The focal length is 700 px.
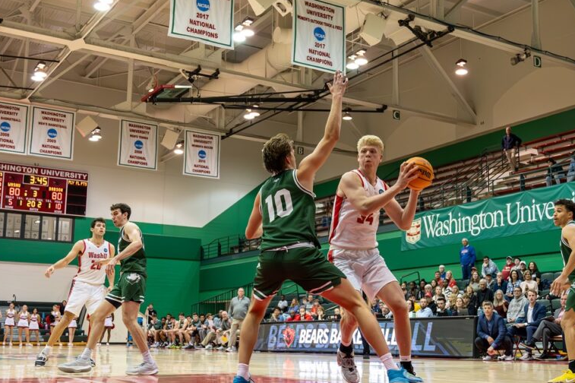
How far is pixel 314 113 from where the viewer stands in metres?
32.9

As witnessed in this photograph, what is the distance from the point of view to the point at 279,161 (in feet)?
16.9

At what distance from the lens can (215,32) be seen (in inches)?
535

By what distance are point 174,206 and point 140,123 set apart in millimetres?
11256

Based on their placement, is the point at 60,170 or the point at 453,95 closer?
the point at 453,95

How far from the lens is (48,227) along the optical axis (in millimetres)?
30923

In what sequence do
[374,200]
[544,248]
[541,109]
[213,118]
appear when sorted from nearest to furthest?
[374,200], [544,248], [541,109], [213,118]

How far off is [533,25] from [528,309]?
28.2 feet

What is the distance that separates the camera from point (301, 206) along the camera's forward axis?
16.4 feet

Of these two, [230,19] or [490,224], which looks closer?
[230,19]

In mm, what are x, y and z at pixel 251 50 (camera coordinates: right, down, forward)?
(-1388, -5509, 27388)

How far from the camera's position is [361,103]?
2364 centimetres

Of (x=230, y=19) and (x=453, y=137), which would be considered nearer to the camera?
(x=230, y=19)

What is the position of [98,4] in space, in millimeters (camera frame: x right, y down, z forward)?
(-4388, -4352, 16443)

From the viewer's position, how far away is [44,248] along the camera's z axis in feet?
101

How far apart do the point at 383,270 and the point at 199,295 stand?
1137 inches

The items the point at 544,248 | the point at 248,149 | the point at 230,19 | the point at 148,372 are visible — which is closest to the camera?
the point at 148,372

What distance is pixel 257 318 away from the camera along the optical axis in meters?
5.09

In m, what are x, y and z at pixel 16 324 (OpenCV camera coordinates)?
(-10.48, 5.16, 27.49)

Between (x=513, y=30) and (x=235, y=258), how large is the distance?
15119 mm

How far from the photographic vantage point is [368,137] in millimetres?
5731

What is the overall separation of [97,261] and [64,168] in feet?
73.1

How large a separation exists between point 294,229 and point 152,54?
15703 mm
